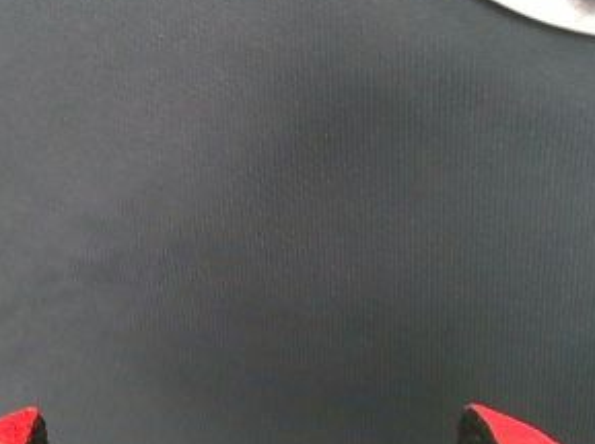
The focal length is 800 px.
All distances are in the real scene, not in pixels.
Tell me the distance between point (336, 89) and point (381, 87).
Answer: approximately 0.01 meters
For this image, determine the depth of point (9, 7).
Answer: approximately 0.18 meters
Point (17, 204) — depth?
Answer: approximately 0.19 meters
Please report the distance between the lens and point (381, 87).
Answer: approximately 0.18 meters
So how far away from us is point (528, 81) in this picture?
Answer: approximately 0.18 meters
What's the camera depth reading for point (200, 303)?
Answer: approximately 0.20 meters
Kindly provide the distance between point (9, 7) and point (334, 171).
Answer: approximately 0.08 meters
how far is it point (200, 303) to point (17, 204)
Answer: approximately 0.05 meters
